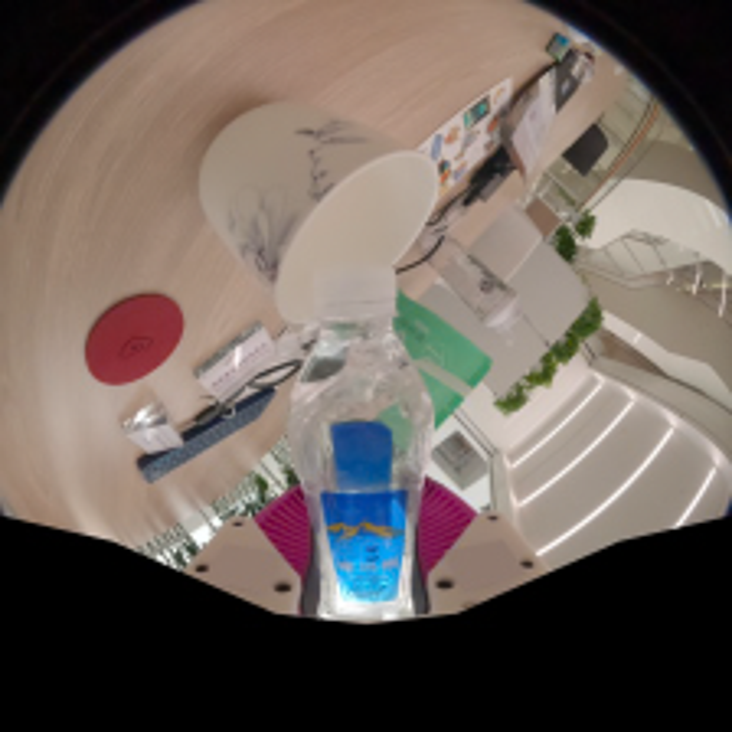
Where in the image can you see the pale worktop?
(132, 230)

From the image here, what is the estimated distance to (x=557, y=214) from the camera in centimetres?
227.2

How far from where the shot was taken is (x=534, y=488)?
5.697 metres

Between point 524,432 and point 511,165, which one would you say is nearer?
point 511,165

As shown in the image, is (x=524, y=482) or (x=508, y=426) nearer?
(x=524, y=482)

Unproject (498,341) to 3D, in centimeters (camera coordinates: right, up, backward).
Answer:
(130.2, 22.7, -263.8)

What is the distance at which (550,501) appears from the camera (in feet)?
16.341

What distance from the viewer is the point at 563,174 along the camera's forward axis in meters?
3.003

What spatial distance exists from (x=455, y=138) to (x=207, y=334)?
338 millimetres

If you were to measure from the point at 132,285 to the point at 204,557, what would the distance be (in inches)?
5.97

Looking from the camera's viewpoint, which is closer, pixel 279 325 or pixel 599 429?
pixel 279 325

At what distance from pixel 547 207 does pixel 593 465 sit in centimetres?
581.3

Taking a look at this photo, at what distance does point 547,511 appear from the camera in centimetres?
481.2

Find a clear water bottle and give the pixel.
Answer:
(364, 485)

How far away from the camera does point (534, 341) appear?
2515 millimetres

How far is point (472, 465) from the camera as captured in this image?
7405 mm

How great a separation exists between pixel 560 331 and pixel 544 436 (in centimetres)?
602.4

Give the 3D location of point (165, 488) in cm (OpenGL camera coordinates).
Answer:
(-41.7, -25.6, -43.1)

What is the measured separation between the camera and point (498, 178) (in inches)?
13.92

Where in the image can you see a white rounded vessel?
[361, 236]

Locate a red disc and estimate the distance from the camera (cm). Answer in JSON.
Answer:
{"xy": [135, 328], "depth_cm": 14.7}
